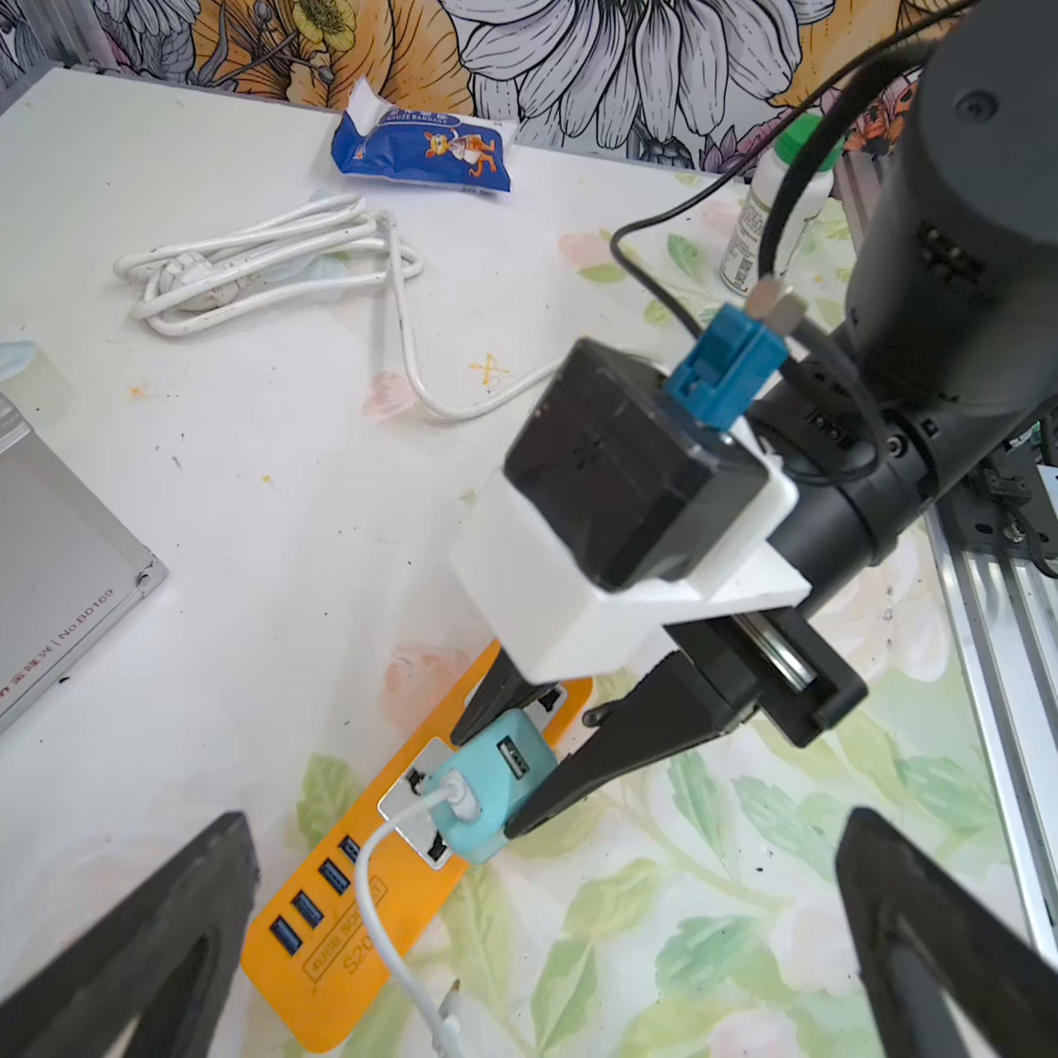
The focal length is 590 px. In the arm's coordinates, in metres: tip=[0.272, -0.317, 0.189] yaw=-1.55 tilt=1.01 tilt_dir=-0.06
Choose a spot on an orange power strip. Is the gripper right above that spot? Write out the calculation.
Orange power strip: at (316, 972)
Going straight down, the gripper lands at: (505, 872)
Gap right in the picture ≈ -0.066 m
Gap up in the picture ≈ -0.029 m
Picture right, in the arm's axes = (cos(yaw), sin(yaw)) = (cos(-1.55), sin(-1.55)) = (0.021, -1.000)
Picture up, in the arm's axes = (-sin(yaw), cos(yaw)) = (1.000, 0.021)
Move = gap right · picture right + gap up · picture up = -0.066 · (0.021, -1.000) + (-0.029) · (1.000, 0.021) = (-0.030, 0.065) m
Target = tip + move = (0.272, -0.317) + (-0.030, 0.065) = (0.242, -0.252) m
Length of the move = √((-0.030)² + 0.065²) = 0.072 m
Lined up (within 0.02 m)? 0.072 ≥ 0.02, so no
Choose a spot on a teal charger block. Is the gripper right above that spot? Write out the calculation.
Teal charger block: at (503, 762)
Going straight down, the gripper lands at: (505, 872)
Gap right in the picture ≈ -0.005 m
Gap up in the picture ≈ 0.025 m
Picture right, in the arm's axes = (cos(yaw), sin(yaw)) = (cos(-1.55), sin(-1.55)) = (0.021, -1.000)
Picture up, in the arm's axes = (-sin(yaw), cos(yaw)) = (1.000, 0.021)
Move = gap right · picture right + gap up · picture up = -0.005 · (0.021, -1.000) + 0.025 · (1.000, 0.021) = (0.025, 0.006) m
Target = tip + move = (0.272, -0.317) + (0.025, 0.006) = (0.297, -0.311) m
Length of the move = √(0.025² + 0.006²) = 0.026 m
Lined up (within 0.02 m)? 0.026 ≥ 0.02, so no
